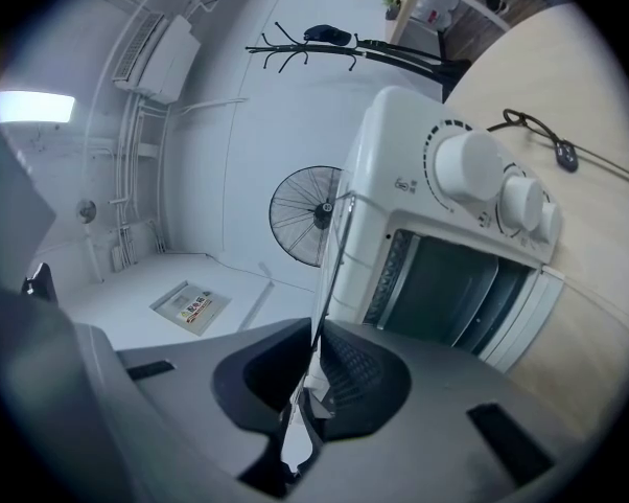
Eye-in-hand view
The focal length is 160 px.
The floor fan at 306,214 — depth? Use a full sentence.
The floor fan at 306,214 sits 108.0 centimeters from the camera.

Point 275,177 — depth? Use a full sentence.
Point 275,177 sits 133.4 centimeters from the camera.

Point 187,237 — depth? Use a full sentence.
Point 187,237 sits 165.7 centimeters from the camera.

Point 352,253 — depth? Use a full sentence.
Point 352,253 sits 9.9 centimeters from the camera.

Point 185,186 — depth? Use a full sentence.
Point 185,186 sits 142.7 centimeters from the camera.

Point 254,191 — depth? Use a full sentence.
Point 254,191 sits 140.2 centimeters from the camera.

